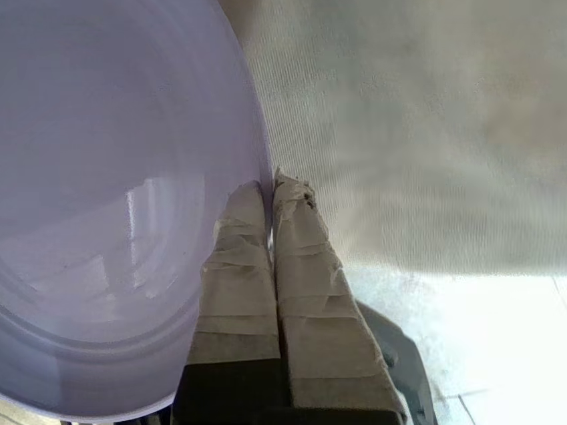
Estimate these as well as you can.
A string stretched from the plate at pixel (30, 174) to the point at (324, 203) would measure 483 mm.
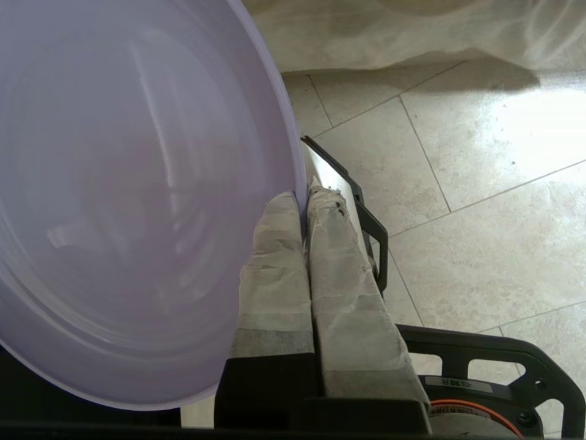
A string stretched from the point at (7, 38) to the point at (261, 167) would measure 120 mm.
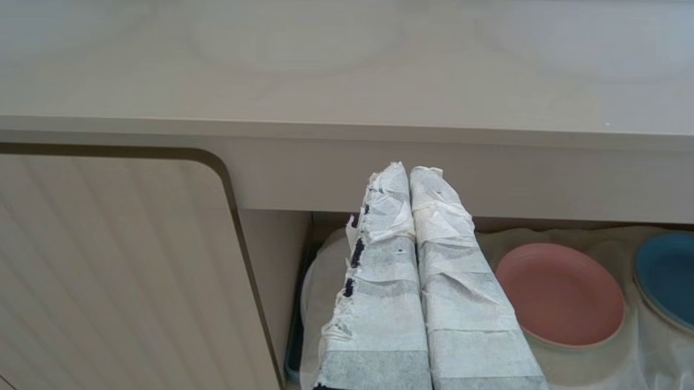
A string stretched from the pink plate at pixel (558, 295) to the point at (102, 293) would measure 645 mm.
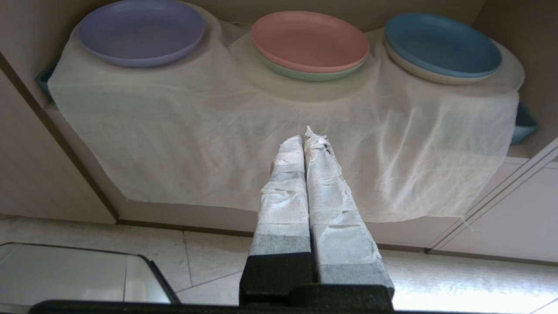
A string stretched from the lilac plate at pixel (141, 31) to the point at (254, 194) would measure 357 mm.
